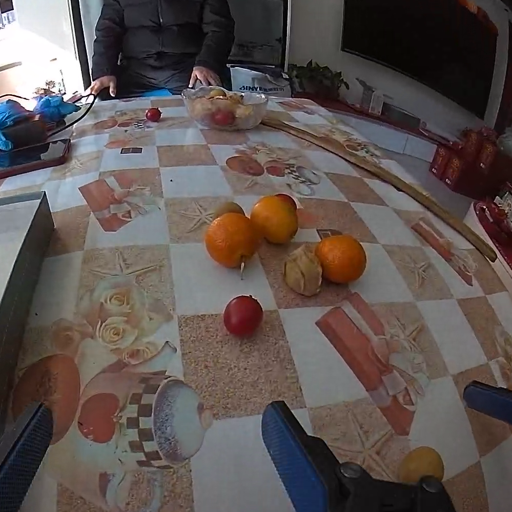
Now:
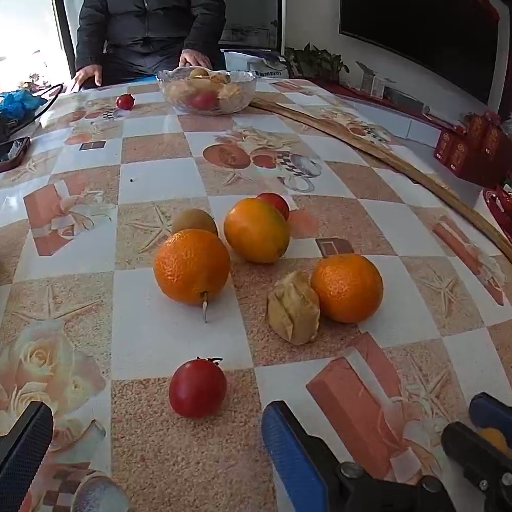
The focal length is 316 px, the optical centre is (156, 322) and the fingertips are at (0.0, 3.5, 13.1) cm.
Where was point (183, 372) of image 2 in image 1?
[232, 305]
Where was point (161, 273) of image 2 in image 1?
[212, 242]
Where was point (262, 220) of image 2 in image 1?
[279, 211]
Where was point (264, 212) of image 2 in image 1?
[280, 206]
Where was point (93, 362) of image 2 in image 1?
[162, 303]
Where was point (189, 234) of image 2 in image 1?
[232, 216]
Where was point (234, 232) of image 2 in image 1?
[259, 219]
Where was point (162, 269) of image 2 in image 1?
[213, 238]
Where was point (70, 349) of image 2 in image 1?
[143, 294]
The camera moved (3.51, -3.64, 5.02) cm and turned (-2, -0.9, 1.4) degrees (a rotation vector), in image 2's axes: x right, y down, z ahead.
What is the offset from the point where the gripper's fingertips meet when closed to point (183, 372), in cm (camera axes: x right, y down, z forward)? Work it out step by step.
Same point in image 1: (232, 305)
Lens distortion: small
Without the rotation = (232, 305) rotated by (2, 0.9, -1.4) degrees = (237, 292)
Parallax in y = 292 - 372 = -80 px
Pixels from centre = 292 - 322 = -30 px
Depth = (focal length × move down - pixels from centre × move ahead) / parallax = (316 × (-3.64) - (-30) × 5.02) / (-80) = (-1150.24 - (-150.6)) / (-80) = -999.64 / (-80) = 12.5 cm
Right of the camera = (x - centre x) × depth / focal length = (183 - 156) × 12.5 / 316 = 1.1 cm
Down from the camera = (y - centre y) × depth / focal length = (372 - 322) × 12.5 / 316 = 2.0 cm
From the fingertips = (right, down, depth) - fingertips = (1.1, 2.0, 12.5) - (0.0, 3.5, 13.1) = (1.1, -1.5, -0.6) cm
Between the fingers? maybe
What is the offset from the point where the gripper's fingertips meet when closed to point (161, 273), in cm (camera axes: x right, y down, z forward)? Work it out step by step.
Same point in image 1: (212, 242)
Lens distortion: small
Without the rotation = (212, 242) rotated by (2, 0.9, -1.4) degrees = (216, 228)
Parallax in x = 216 - 161 = 55 px
Pixels from centre = 216 - 156 = 60 px
Depth = (focal length × move right - pixels from centre × move ahead) / parallax = (316 × 3.51 - 60 × 5.02) / 55 = (1109.16 - 301.2) / 55 = 807.96 / 55 = 14.7 cm
Right of the camera = (x - centre x) × depth / focal length = (161 - 156) × 14.7 / 316 = 0.2 cm
Down from the camera = (y - centre y) × depth / focal length = (273 - 322) × 14.7 / 316 = -2.3 cm
From the fingertips = (right, down, depth) - fingertips = (0.2, -2.3, 14.7) - (0.0, 3.5, 13.1) = (0.2, -5.8, 1.6) cm
Between the fingers? no
